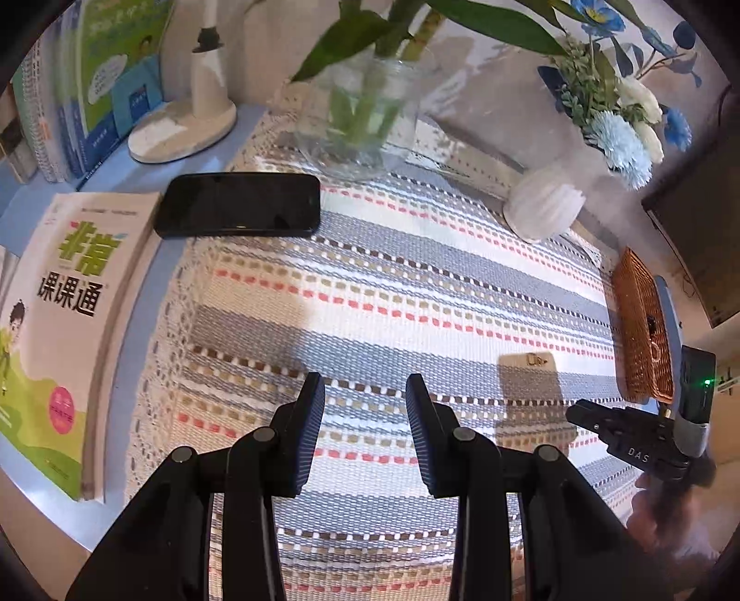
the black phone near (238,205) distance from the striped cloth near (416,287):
18.5 centimeters
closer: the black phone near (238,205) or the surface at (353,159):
The black phone near (238,205)
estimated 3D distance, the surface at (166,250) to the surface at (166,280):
3.2 centimeters
